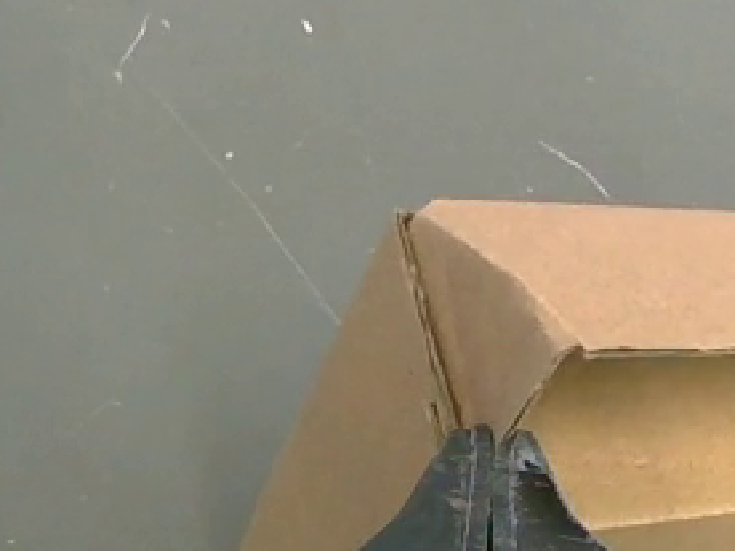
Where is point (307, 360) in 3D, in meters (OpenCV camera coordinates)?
(-0.020, 0.030, 0.370)

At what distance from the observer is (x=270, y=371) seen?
14.29 inches

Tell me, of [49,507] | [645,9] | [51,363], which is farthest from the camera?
[645,9]

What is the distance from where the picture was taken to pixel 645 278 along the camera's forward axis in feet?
0.500

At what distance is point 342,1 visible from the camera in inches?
19.33

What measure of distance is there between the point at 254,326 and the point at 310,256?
40 mm

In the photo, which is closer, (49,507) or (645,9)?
(49,507)

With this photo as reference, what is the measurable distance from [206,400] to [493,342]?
8.61 inches

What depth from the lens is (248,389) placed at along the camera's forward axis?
0.356m

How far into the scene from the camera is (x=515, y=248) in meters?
0.154

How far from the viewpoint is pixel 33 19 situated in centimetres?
42.8

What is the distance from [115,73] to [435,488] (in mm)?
339

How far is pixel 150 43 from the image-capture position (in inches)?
17.26

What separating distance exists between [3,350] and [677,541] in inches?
9.53

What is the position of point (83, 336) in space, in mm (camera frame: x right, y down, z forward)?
(-92, 20, 351)

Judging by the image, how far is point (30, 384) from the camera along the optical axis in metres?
0.337

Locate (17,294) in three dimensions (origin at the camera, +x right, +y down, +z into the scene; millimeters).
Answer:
(-113, 7, 354)

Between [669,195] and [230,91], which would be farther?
[669,195]

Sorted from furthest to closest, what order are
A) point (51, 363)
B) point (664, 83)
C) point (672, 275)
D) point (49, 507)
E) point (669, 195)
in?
point (664, 83) → point (669, 195) → point (51, 363) → point (49, 507) → point (672, 275)

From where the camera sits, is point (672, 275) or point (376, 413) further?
point (376, 413)

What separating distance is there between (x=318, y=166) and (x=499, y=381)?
0.958 feet

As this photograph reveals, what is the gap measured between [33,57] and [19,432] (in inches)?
6.30

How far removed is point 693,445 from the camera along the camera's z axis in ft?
0.552
